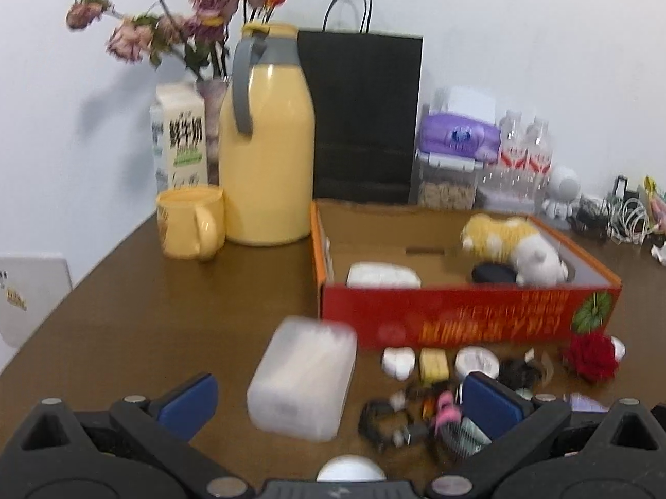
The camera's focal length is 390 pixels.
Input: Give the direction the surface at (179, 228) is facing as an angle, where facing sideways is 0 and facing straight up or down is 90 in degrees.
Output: 1
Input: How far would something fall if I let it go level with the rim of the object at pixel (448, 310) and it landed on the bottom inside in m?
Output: 0.071
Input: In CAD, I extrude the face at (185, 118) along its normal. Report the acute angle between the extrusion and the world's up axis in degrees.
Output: 87
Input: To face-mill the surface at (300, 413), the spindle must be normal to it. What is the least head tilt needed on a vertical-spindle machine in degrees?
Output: 84
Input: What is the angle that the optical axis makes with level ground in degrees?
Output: 24
